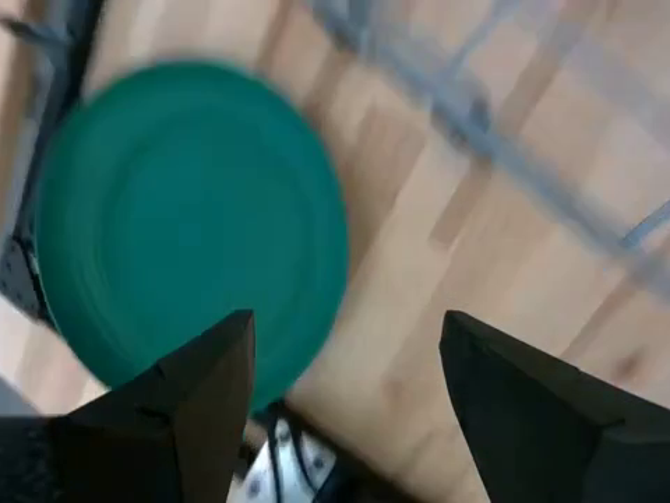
Of pixel (x=486, y=405) and pixel (x=471, y=125), which has the smaller depth? -> pixel (x=486, y=405)
I need to know if pixel (x=102, y=172) is closer than 0.2 meters to the camera. -> no
How far from the camera would you say pixel (x=348, y=157) is, in meters? Just the number. -> 0.304
Compute the depth of pixel (x=298, y=359) in camera coordinates. Answer in meters. Just the number. -> 0.316
Tell me the distance between the camera and pixel (x=0, y=141). Answer in meters. Just the number. -> 0.390
the depth at pixel (x=50, y=259), in meters? Just the number. -> 0.353
How far would I have to move to get from pixel (x=348, y=157) to pixel (x=0, y=141) in a straight line, in meters? Just the number. -> 0.332
How far is it from pixel (x=471, y=125) over to pixel (x=50, y=259), in meters? Just the number. -> 0.335
